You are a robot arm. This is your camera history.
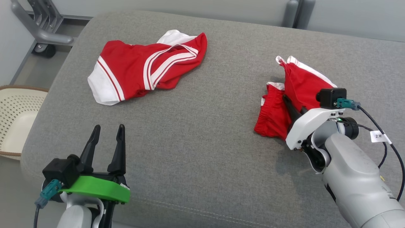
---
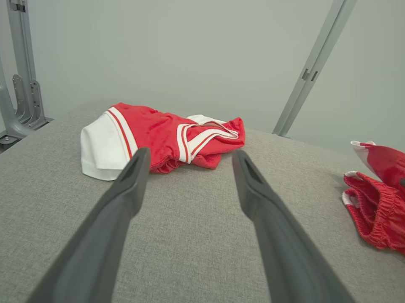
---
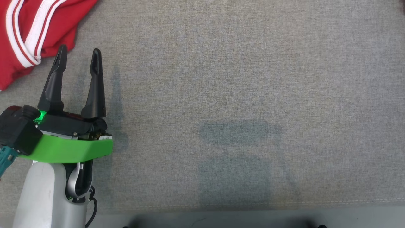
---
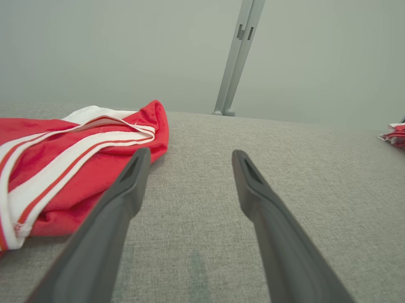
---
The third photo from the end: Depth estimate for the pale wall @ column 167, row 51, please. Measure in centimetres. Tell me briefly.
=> Depth: 66.6 cm.
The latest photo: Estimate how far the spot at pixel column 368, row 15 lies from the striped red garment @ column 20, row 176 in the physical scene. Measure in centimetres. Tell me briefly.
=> Somewhere around 93.5 cm.
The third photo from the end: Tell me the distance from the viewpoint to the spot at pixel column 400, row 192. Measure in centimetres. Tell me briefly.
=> Around 28.2 cm.
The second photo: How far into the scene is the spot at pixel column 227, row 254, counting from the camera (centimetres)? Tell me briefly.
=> Maybe 22.0 cm.
